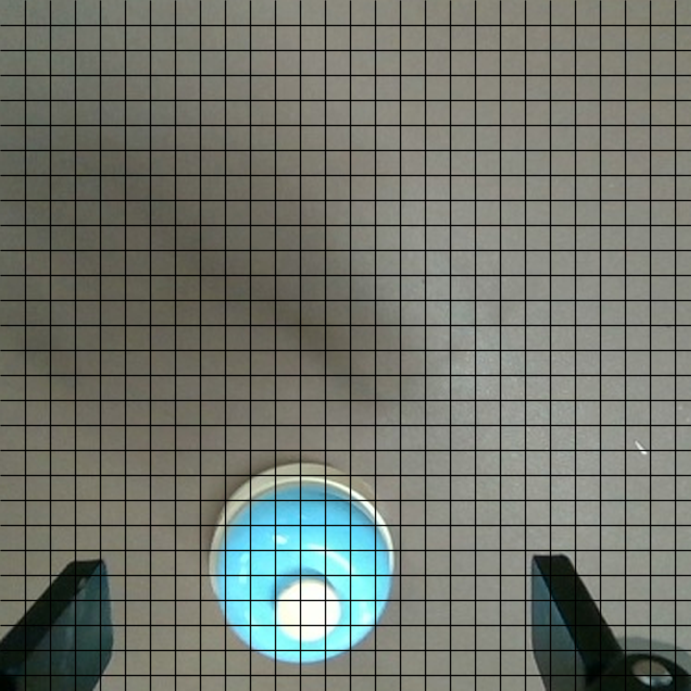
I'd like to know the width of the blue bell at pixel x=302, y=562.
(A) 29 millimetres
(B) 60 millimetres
(B) 60 millimetres
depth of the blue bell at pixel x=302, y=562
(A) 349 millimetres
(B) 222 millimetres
(B) 222 millimetres
